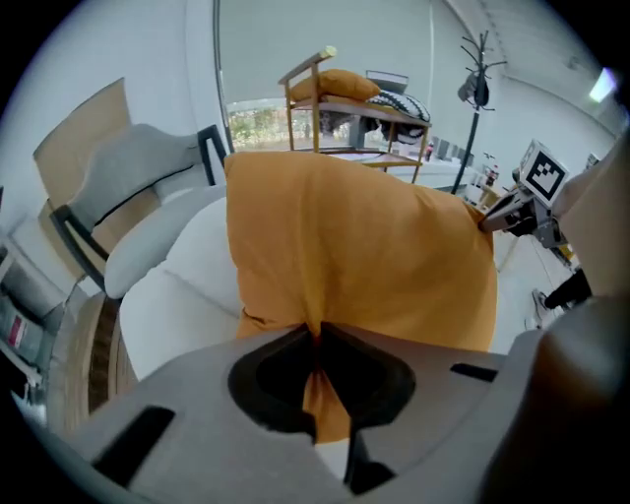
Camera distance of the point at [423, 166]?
Approximately 1054 millimetres
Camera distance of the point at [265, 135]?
Approximately 800 millimetres
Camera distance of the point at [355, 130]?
Approximately 878 millimetres
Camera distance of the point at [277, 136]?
Approximately 832 millimetres
